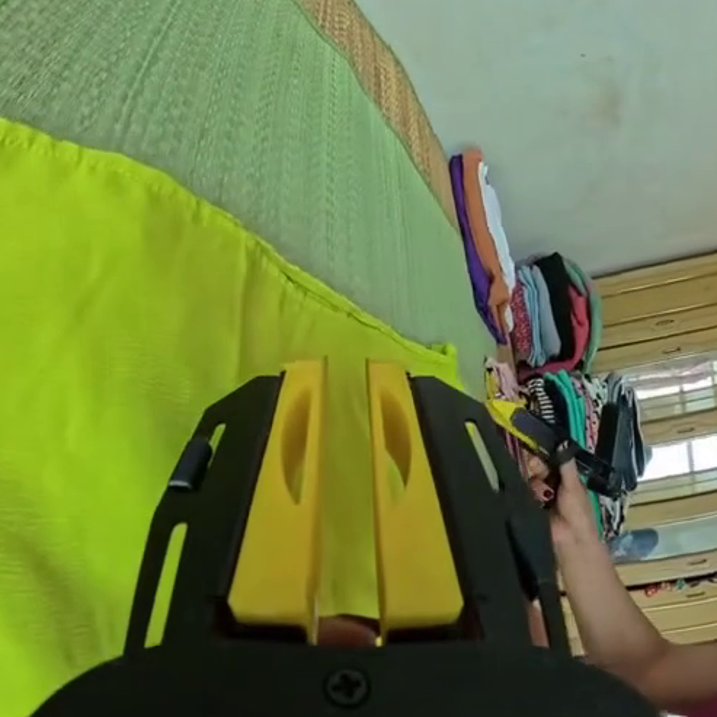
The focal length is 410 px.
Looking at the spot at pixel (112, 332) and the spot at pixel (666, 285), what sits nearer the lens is the spot at pixel (112, 332).
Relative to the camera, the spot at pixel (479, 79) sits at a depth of one hundred ten centimetres.
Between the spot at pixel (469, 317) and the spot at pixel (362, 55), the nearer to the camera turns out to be the spot at pixel (362, 55).
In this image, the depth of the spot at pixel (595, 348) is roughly one hundred ninety-four centimetres.
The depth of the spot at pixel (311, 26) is fifty-seven centimetres.
